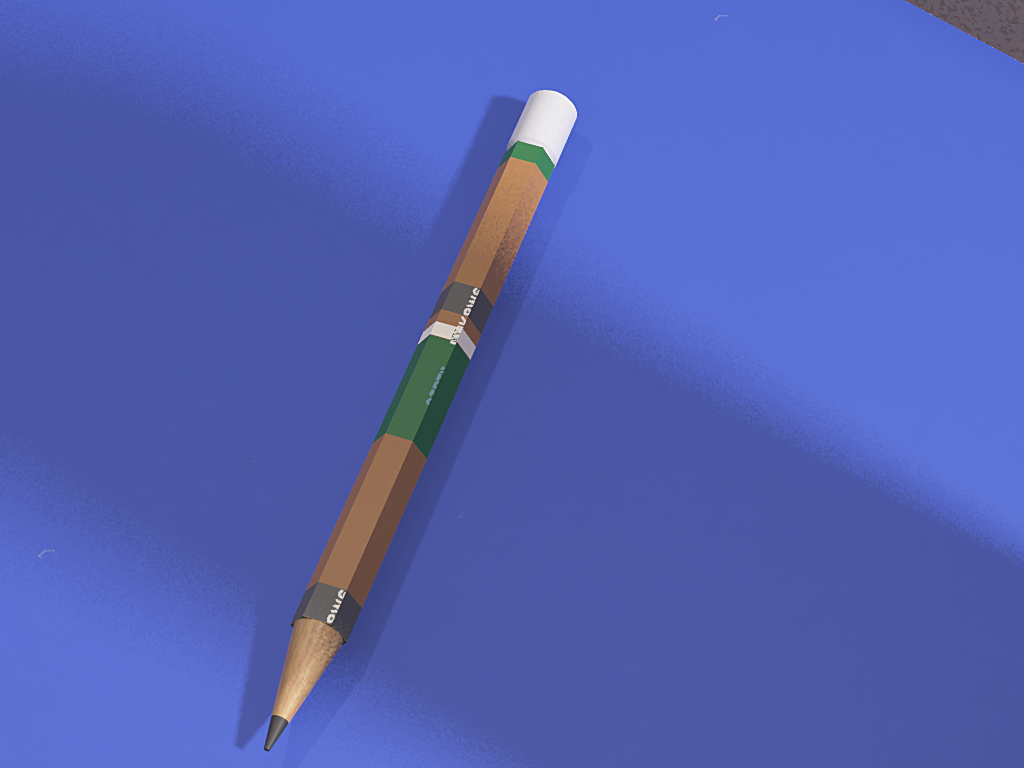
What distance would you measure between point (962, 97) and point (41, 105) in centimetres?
17.4

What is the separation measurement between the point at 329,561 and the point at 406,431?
0.028m

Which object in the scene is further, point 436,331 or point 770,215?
point 770,215

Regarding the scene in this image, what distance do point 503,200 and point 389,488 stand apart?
64mm

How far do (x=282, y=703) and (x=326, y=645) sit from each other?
0.012 meters

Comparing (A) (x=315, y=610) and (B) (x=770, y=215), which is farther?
(B) (x=770, y=215)

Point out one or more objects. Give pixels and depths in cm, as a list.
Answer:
- pencil [420, 404]: 39.0 cm

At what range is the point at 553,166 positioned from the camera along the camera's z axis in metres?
0.426

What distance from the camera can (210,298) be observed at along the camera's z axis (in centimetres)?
41.4

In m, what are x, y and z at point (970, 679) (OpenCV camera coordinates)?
(0.073, 0.047, 0.372)

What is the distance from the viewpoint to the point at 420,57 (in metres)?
0.448

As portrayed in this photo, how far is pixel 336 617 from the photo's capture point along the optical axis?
367mm

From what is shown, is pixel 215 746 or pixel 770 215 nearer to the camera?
pixel 215 746

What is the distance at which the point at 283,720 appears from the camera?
35.9cm

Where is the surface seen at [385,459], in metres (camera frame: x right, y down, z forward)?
(-0.021, 0.012, 0.384)

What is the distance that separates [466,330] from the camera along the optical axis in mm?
400

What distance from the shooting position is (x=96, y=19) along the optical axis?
1.487ft

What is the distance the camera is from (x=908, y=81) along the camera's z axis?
0.446 metres
